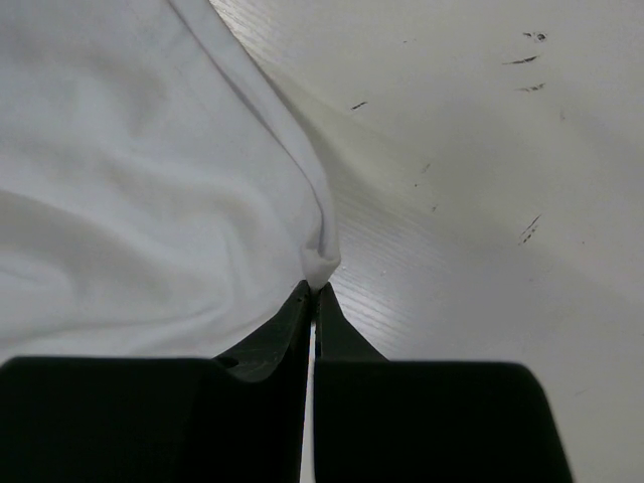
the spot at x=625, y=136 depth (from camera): 20 cm
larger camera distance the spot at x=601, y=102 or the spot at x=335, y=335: the spot at x=601, y=102
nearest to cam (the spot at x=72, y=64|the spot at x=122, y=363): the spot at x=122, y=363
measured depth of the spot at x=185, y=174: 19 cm
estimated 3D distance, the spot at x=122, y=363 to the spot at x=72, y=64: 19 cm
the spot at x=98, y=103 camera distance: 18 cm
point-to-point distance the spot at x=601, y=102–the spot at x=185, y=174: 21 cm
